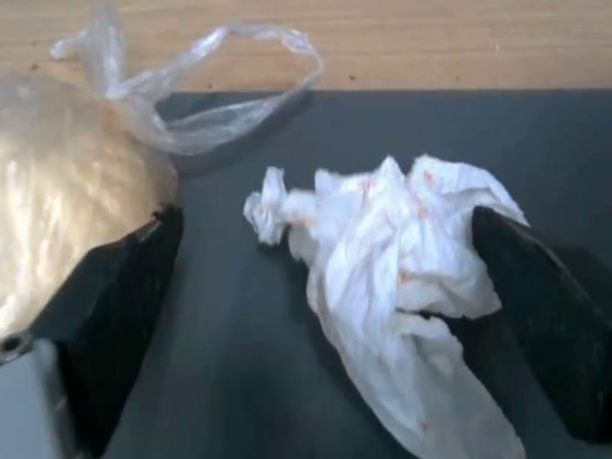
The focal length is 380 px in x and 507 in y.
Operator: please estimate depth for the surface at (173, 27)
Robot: about 0.228 m
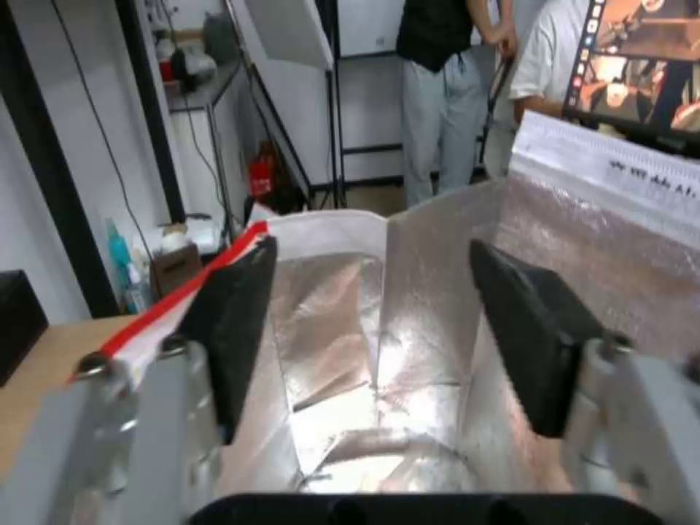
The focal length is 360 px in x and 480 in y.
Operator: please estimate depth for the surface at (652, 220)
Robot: about 0.217 m
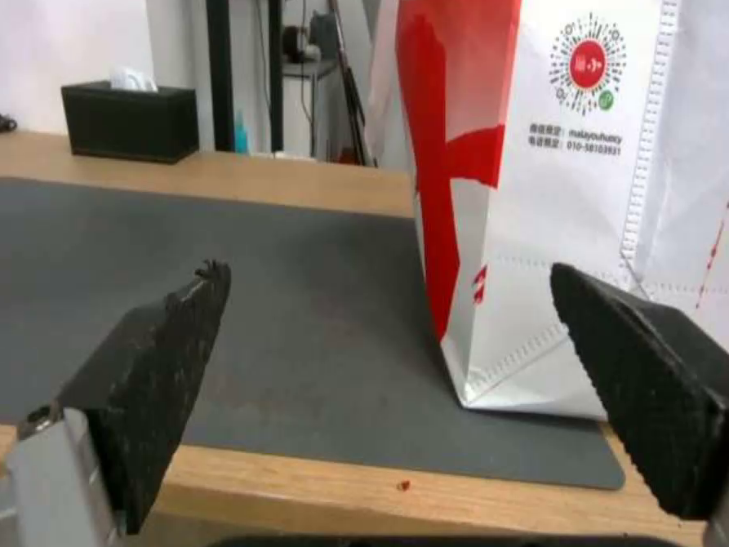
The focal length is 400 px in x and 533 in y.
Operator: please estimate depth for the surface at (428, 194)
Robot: about 0.321 m
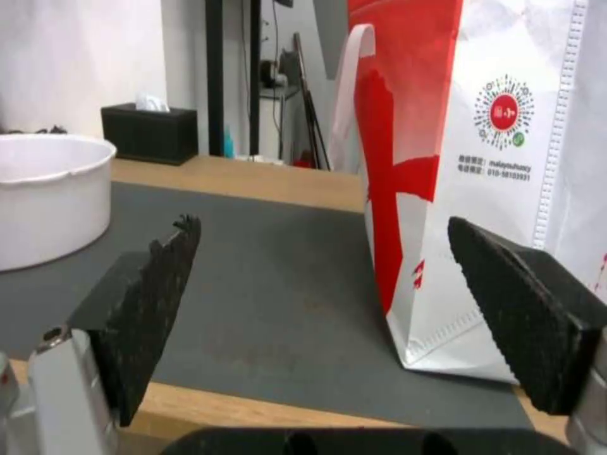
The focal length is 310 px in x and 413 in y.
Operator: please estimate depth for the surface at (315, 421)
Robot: about 0.263 m
